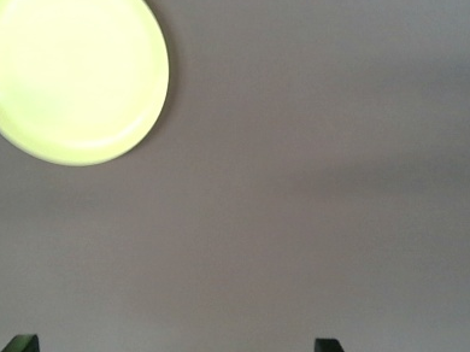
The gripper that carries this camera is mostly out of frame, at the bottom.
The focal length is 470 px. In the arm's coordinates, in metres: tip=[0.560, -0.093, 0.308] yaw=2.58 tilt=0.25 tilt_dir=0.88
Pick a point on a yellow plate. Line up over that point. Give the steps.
Yellow plate: at (69, 64)
Going straight down, the gripper lands at: (208, 127)
Error right in the picture ≈ -0.128 m
Error up in the picture ≈ 0.063 m
Picture right, in the arm's axes = (cos(yaw), sin(yaw)) = (cos(2.58), sin(2.58)) = (-0.846, 0.533)
Picture up, in the arm's axes = (-sin(yaw), cos(yaw)) = (-0.533, -0.846)
Move = error right × picture right + error up × picture up = -0.128 × (-0.846, 0.533) + 0.063 × (-0.533, -0.846) = (0.075, -0.122) m
Target = tip + move = (0.560, -0.093) + (0.075, -0.122) = (0.635, -0.215) m
Length of the move = √(0.075² + (-0.122)²) = 0.143 m
Already lined up (within 0.02 m)? 0.143 ≥ 0.02, so no
